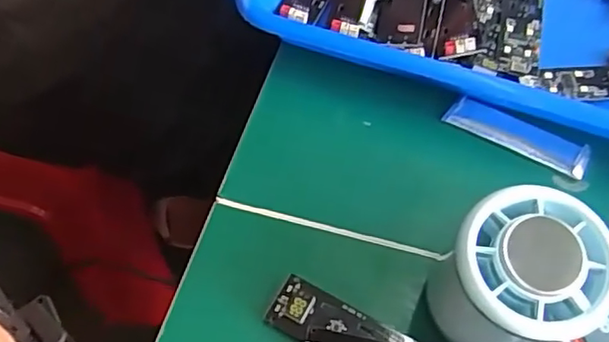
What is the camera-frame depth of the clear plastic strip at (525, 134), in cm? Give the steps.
Edges: (448, 109), (587, 165)
Real span across the line of sight: about 7.7 cm
Apparent span = sqrt((587 - 448)^2 + (165 - 109)^2) = 150 px
Focal length: about 600 px
Distance from the camera = focal length * real span / apparent span = 600 * 7.7 / 150 = 30.8 cm
